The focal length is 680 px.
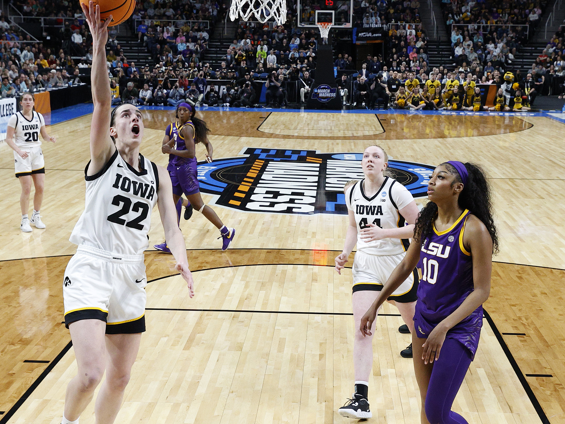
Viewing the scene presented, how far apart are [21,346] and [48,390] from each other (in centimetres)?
86

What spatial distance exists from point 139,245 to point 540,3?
104 feet

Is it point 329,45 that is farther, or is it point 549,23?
point 549,23

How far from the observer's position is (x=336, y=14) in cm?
2619

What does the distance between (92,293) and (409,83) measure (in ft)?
74.7

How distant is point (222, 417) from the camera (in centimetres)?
435

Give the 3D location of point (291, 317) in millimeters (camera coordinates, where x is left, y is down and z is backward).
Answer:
(-82, 942, -6110)

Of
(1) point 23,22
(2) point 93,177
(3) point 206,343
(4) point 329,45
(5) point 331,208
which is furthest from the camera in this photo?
(1) point 23,22

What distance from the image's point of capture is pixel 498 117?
22.2 meters

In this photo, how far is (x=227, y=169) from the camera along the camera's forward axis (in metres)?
12.9

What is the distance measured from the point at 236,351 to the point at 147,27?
26.7m

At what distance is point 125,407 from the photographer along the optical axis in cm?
444

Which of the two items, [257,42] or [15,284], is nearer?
[15,284]

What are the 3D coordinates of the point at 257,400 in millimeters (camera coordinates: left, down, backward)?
(170, 1270, -4592)

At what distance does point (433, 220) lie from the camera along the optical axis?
3456 mm

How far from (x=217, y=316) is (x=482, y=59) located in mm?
24029

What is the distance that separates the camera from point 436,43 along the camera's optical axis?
97.1ft

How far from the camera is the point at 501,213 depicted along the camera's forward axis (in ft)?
32.3

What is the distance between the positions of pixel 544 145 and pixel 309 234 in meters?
9.82

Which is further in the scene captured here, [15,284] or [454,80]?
[454,80]

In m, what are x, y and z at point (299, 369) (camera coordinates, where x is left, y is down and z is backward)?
(-0.13, 1.17, -5.05)

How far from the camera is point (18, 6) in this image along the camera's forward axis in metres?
30.2

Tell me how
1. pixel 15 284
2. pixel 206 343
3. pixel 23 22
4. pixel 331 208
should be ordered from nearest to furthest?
pixel 206 343 < pixel 15 284 < pixel 331 208 < pixel 23 22
